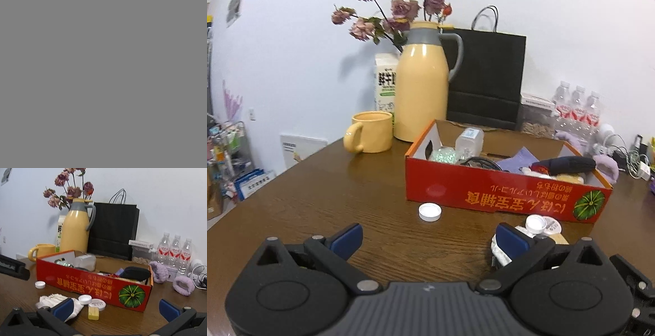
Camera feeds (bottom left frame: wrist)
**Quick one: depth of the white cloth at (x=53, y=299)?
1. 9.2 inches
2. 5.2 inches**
1

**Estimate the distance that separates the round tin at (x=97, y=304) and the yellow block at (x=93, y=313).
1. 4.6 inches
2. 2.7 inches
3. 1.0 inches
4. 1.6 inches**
4

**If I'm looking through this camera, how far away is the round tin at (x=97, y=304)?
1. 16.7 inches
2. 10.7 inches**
2

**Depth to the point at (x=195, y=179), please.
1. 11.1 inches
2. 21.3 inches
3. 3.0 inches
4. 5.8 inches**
2

